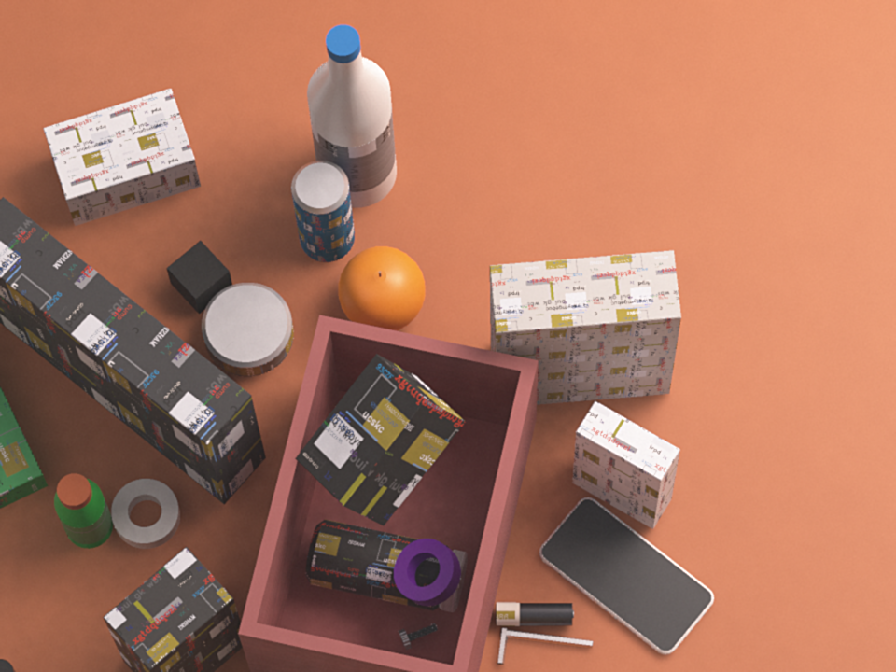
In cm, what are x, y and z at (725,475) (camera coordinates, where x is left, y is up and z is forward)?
(-25.9, -13.0, 299.2)

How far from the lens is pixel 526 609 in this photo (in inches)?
115.36

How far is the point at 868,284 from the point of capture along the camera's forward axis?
3053 millimetres

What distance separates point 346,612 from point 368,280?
30.8 centimetres

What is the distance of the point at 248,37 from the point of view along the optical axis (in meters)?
3.149

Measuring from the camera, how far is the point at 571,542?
296.4cm

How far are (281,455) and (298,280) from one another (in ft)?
0.574

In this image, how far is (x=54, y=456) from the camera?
9.870 ft

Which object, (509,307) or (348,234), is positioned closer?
(509,307)

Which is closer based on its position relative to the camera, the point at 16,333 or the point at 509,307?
the point at 509,307

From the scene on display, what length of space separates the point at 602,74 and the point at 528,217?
0.545 feet

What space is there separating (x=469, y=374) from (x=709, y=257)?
30.8 cm

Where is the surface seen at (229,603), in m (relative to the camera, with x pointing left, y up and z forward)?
(0.191, -0.233, 2.795)

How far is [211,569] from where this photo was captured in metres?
2.969

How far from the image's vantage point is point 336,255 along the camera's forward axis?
3052 mm

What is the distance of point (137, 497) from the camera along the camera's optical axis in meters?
2.977

